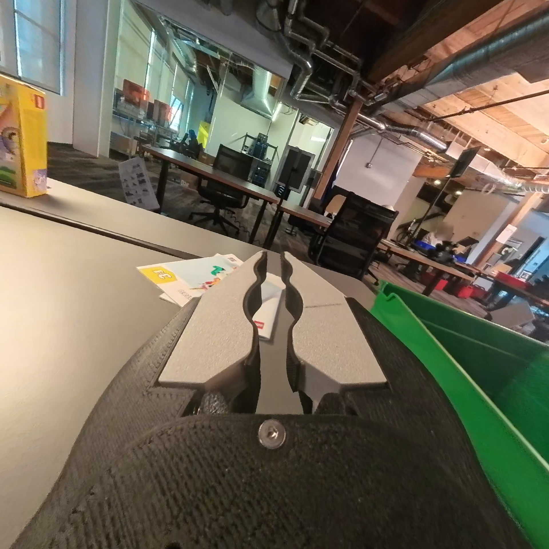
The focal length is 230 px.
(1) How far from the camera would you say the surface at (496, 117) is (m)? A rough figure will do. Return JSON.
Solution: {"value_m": 4.41}
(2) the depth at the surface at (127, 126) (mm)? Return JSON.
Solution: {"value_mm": 4824}
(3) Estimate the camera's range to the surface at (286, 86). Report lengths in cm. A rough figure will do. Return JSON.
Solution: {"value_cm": 476}
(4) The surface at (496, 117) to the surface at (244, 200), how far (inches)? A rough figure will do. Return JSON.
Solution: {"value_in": 208}
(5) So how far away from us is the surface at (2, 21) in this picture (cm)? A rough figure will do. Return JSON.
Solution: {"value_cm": 272}
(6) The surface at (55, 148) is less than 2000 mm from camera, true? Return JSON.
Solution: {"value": false}
